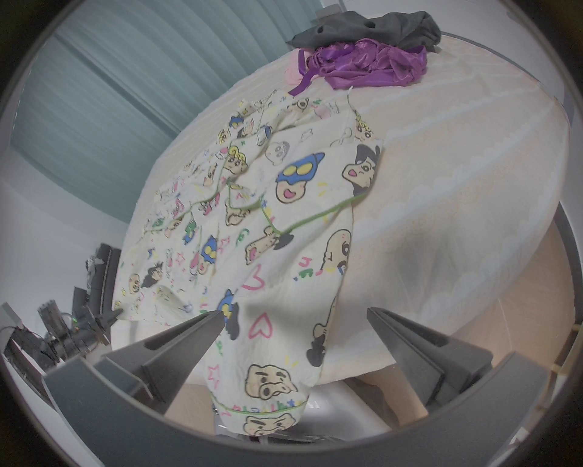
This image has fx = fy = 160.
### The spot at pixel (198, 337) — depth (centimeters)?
I'd estimate 6.1 centimeters.

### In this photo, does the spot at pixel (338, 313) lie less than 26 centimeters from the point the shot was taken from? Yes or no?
Yes.

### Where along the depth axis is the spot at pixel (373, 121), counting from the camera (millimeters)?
Close to 158 millimeters.

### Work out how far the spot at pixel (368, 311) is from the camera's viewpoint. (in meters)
Around 0.085 meters.

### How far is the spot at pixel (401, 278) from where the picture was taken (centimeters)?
Roughly 9.5 centimeters from the viewpoint.

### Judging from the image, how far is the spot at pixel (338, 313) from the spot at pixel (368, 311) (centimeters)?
Estimated: 2.7 centimeters.

